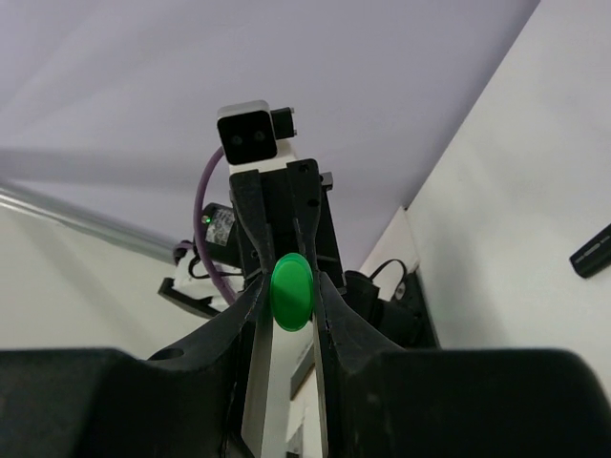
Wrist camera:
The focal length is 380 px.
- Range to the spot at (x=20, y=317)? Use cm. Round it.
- Roughly 95cm.
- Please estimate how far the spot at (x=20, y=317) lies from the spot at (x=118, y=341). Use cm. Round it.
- They're about 24cm apart.
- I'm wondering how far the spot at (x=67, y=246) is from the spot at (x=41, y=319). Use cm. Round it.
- 27cm or so.
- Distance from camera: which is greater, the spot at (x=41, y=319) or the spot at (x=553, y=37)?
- The spot at (x=41, y=319) sits farther back.
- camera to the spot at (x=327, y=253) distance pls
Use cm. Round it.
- It's about 26cm away.
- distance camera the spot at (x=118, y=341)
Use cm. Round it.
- About 100cm from the camera.
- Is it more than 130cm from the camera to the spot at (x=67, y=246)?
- No.
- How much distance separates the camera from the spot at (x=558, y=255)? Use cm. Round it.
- About 33cm.
